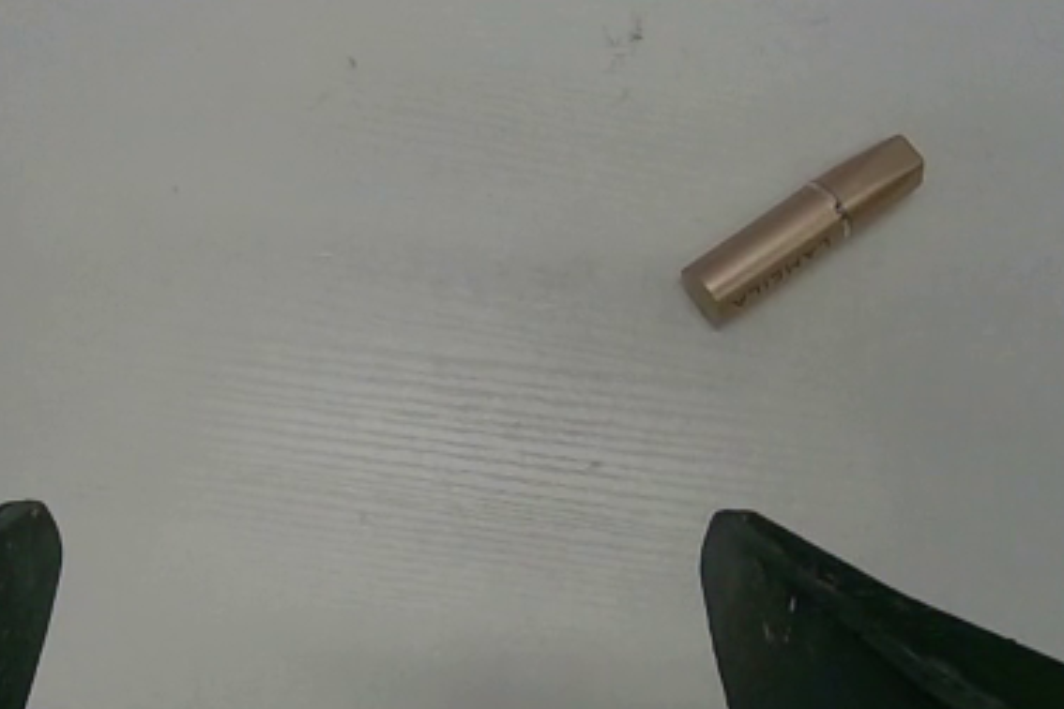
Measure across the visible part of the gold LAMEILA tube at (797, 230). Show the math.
Actual size: about 8.2 cm
Edge pixels: (697, 301), (914, 150)
Size in pixels = sqrt((914 - 697)^2 + (301 - 150)^2) = 264 px
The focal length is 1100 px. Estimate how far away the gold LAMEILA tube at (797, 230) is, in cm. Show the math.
Distance from the camera = focal length * actual size / size in pixels = 1100 * 8.2 / 264 = 34.2 cm
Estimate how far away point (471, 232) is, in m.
0.36
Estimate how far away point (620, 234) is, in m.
0.36
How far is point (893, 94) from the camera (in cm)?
35.5
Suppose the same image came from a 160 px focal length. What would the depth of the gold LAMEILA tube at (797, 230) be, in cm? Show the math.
Distance from the camera = focal length * actual size / size in pixels = 160 * 8.2 / 264 = 5.0 cm
